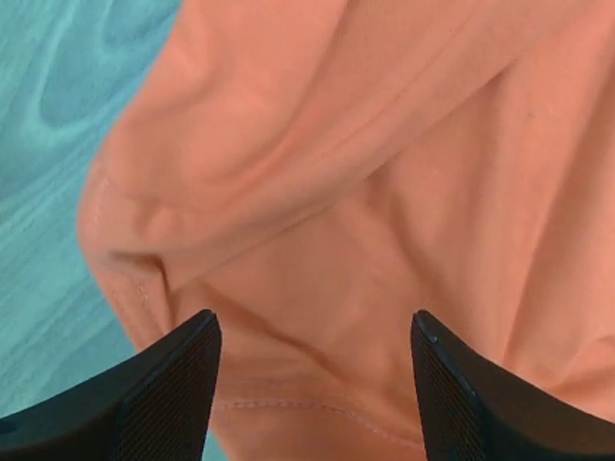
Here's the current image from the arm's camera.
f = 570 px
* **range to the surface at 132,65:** 18.4 centimeters
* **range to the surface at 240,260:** 19.3 centimeters
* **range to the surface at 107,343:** 20.9 centimeters
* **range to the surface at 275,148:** 16.6 centimeters
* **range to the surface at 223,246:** 18.2 centimeters
